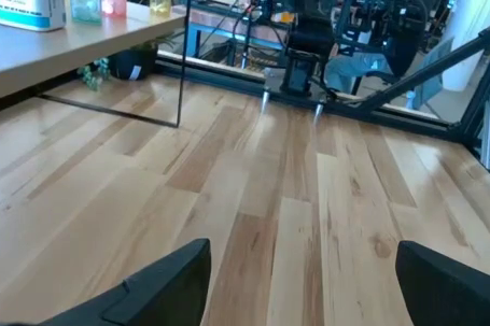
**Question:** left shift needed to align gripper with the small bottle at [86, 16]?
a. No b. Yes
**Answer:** b.

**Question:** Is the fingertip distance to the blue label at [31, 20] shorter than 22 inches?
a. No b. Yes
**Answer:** b.

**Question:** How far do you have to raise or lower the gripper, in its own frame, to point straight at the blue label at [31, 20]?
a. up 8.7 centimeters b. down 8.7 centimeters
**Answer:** a.

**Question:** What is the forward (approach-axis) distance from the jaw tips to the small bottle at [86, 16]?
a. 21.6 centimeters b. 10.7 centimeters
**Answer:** a.

